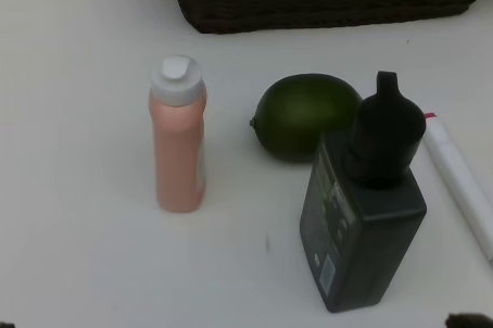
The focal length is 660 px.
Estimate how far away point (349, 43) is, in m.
0.540
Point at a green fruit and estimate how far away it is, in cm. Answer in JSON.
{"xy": [308, 104], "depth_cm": 43.1}
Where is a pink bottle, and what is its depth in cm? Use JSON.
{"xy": [178, 90], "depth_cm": 35.0}
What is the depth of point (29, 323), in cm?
38.8
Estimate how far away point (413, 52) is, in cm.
53.4
